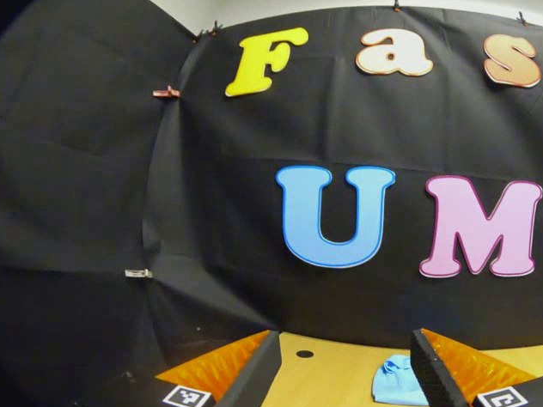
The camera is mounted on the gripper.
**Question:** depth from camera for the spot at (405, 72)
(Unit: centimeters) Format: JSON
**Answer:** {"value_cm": 70.3}

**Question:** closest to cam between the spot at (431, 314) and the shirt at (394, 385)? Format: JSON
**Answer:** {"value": "shirt at (394, 385)"}

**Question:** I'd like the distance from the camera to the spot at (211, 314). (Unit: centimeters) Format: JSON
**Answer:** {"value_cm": 85.7}

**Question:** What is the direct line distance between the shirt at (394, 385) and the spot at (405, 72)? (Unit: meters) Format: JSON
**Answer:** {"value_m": 1.020}

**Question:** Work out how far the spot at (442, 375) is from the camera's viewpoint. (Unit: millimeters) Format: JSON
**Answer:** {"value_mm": 74}

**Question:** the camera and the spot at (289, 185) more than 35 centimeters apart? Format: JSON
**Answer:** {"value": true}

